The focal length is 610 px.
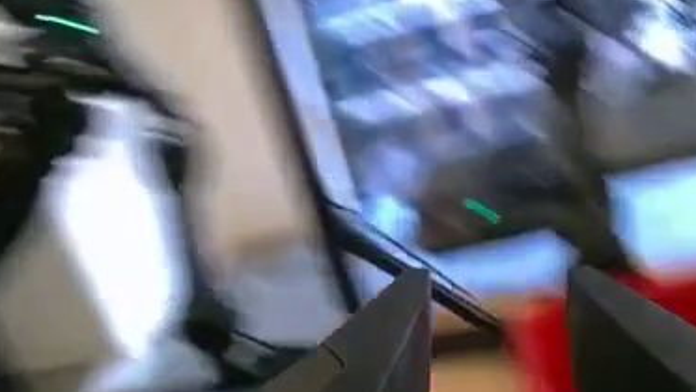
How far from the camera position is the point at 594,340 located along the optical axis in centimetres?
8.5

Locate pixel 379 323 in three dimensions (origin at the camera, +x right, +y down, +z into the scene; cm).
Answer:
(0.5, 1.7, 8.1)

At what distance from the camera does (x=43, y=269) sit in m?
3.013

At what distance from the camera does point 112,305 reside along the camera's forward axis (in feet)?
10.407

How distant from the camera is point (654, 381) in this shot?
66 mm

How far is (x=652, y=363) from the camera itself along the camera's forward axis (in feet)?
0.217

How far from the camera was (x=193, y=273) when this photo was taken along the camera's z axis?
3.137ft

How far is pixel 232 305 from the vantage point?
3.289ft

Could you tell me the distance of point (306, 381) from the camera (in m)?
0.067

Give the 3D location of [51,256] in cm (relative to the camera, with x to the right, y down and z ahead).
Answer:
(-132.6, 27.5, 299.4)

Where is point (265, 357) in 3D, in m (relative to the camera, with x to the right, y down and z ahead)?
(-0.123, 0.252, 0.981)

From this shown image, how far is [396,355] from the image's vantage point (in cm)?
7.2
